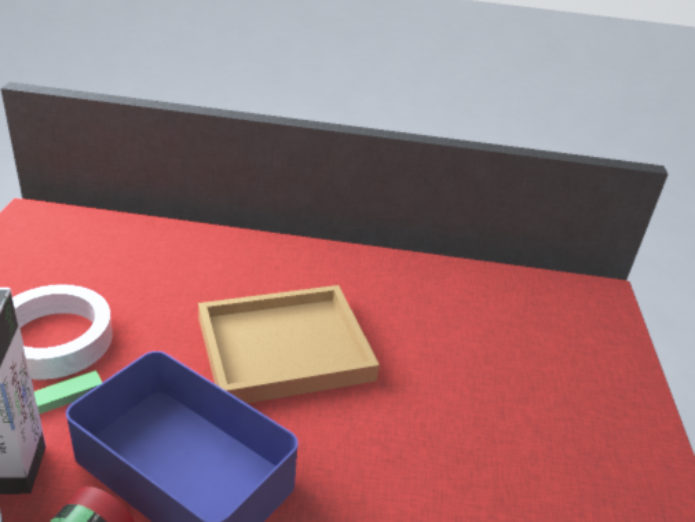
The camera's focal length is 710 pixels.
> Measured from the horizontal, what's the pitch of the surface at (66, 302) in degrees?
90 degrees
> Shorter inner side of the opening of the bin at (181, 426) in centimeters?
9.0 centimeters
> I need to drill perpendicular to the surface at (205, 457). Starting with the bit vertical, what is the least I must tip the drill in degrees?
0 degrees
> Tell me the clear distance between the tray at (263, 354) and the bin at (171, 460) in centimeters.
1.7 centimeters
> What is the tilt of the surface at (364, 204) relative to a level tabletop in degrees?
90 degrees
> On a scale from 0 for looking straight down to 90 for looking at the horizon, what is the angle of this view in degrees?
55 degrees
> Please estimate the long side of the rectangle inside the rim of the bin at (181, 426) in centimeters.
15.1 centimeters
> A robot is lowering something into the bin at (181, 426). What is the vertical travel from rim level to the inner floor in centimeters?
4.6 centimeters
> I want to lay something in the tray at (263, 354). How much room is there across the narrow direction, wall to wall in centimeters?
10.4 centimeters
